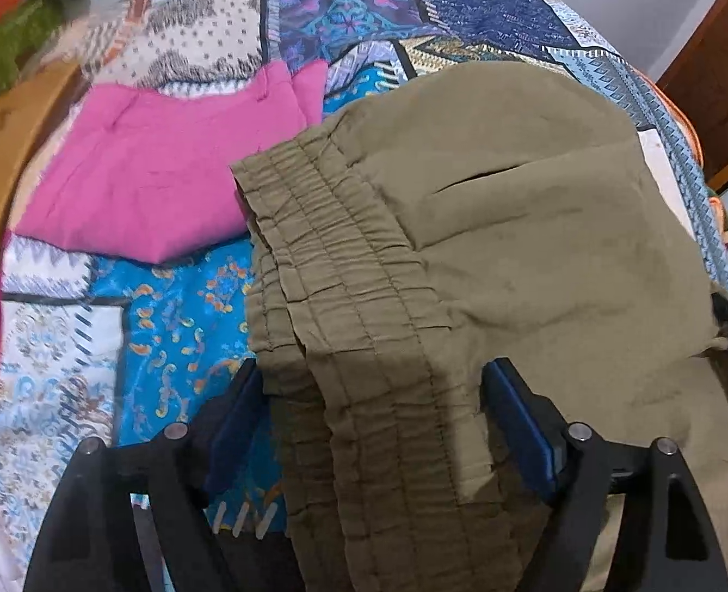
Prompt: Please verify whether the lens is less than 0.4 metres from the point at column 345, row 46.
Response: Yes.

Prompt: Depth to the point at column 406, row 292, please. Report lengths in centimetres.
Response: Approximately 10.7 centimetres.

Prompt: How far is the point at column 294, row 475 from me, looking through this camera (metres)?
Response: Approximately 0.093 metres.

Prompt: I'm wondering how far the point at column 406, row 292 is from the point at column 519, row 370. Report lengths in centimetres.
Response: Approximately 4.9 centimetres.

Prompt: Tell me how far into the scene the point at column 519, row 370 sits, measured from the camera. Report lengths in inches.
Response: Approximately 4.2 inches.

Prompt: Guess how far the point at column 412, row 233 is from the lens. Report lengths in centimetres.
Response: Approximately 12.1 centimetres.

